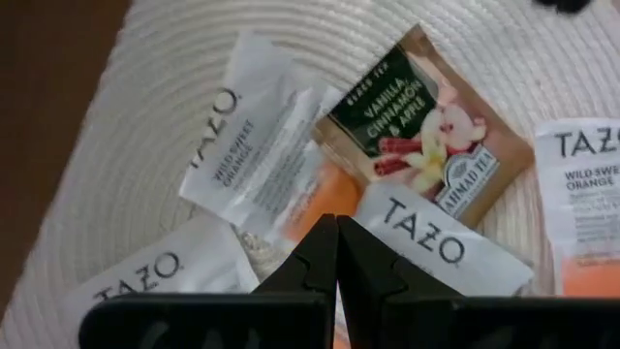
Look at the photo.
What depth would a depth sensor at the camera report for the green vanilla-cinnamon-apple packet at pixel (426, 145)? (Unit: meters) About 0.125 metres from the camera.
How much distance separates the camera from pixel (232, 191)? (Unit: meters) It's about 0.129 metres away.
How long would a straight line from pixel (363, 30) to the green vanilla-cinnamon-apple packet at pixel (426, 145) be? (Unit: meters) Around 0.058 metres.
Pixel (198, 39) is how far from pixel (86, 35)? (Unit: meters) Just about 0.046 metres.
